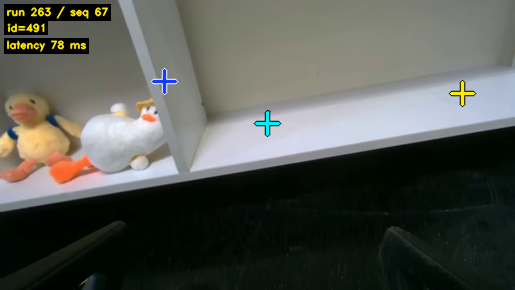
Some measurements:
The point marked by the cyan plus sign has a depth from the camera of forty-one centimetres.
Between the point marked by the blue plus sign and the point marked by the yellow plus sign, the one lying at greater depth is the point marked by the yellow plus sign.
